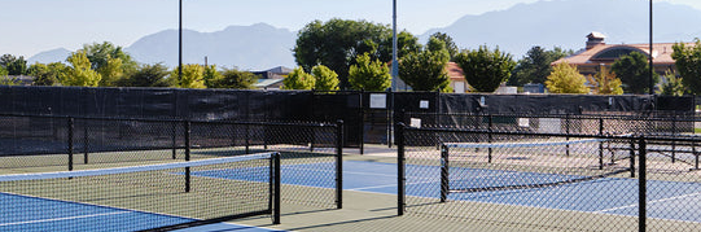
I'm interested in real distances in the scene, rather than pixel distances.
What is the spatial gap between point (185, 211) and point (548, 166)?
42.8ft

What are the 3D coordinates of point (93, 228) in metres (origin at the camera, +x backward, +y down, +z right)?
(-12.20, 1.49, -3.40)

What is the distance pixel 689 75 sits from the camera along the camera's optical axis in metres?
68.9

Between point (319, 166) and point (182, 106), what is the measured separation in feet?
27.3

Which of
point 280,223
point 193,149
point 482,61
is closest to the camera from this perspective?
point 280,223

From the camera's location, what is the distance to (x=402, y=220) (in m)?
13.5

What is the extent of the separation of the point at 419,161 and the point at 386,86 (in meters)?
43.7

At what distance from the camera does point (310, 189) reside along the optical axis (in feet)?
58.3

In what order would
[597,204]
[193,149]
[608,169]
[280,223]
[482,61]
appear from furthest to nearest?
1. [482,61]
2. [193,149]
3. [608,169]
4. [597,204]
5. [280,223]

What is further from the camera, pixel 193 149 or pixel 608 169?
pixel 193 149

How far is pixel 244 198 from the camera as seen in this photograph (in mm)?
15911

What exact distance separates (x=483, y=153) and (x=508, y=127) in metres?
7.50

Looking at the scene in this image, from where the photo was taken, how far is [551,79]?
74.4 metres

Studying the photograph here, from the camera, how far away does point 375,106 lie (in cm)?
3311

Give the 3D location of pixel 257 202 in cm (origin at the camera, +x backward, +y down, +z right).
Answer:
(-1531, 142, -153)

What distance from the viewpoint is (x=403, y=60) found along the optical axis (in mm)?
61791

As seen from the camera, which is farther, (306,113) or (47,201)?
(306,113)

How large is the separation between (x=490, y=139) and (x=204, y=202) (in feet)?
54.1

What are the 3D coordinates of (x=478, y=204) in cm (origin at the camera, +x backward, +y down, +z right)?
(-1568, 145, 209)

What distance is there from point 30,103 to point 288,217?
15.1m

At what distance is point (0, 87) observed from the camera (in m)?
25.3

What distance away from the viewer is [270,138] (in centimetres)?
3293

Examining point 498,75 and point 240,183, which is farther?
point 498,75
